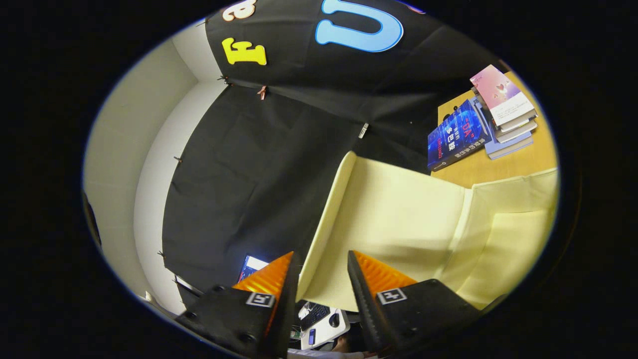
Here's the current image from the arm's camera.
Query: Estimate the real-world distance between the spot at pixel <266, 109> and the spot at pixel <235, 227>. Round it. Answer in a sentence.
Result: My estimate is 34 inches.
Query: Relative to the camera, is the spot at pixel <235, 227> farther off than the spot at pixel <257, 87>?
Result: no
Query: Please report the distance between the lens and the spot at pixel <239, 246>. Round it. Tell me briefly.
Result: 31 inches or so.
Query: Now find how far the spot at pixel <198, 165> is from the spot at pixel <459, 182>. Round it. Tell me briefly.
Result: About 52 inches.
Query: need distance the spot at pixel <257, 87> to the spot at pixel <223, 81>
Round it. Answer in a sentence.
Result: It comes to 20 inches.
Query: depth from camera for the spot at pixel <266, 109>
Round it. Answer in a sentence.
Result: The camera is 36 inches from the spot at pixel <266, 109>.
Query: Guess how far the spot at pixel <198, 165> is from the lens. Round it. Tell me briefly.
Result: About 33 inches.
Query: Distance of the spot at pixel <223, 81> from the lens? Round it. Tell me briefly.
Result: Approximately 38 inches.
